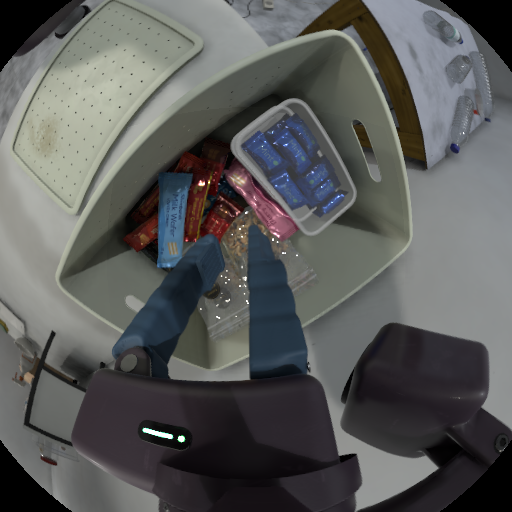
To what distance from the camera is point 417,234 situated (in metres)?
0.258

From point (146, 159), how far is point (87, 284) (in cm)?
18.0

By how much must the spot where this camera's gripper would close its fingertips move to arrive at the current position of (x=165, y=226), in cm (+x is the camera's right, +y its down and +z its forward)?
(-13.5, -3.2, 7.6)

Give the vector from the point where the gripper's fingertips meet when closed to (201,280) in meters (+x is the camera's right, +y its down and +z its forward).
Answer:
(-0.039, 0.034, -0.041)

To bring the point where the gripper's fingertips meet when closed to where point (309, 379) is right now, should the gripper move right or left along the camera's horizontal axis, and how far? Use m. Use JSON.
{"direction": "right", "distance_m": 0.022}

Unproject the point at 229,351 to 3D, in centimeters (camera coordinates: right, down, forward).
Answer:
(-4.6, 16.7, 30.2)

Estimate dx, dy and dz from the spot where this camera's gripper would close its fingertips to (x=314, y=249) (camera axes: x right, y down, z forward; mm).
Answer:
(111, 2, 139)

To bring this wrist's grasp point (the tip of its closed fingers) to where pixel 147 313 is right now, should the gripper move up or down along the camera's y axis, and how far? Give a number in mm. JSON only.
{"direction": "down", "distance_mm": 48}

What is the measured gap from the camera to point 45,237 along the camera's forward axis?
25.7 centimetres

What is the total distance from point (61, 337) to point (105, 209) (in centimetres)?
81.8

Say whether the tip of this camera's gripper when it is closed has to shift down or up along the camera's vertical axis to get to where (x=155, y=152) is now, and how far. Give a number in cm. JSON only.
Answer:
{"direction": "up", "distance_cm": 8.3}

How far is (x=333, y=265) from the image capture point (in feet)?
0.951

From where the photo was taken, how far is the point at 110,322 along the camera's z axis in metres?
0.185

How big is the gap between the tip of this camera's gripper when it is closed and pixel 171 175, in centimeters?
15.7

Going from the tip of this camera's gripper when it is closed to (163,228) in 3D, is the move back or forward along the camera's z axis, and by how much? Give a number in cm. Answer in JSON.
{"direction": "forward", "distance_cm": 7.7}

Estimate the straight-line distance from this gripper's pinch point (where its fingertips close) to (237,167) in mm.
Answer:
157

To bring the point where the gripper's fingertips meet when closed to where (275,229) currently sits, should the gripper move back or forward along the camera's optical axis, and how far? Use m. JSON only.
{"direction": "forward", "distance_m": 0.106}

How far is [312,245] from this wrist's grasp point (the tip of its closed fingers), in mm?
183

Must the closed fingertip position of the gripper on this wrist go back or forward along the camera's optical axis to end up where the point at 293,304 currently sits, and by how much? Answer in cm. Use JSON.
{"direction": "back", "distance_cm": 11.0}

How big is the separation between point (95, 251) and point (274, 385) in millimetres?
300
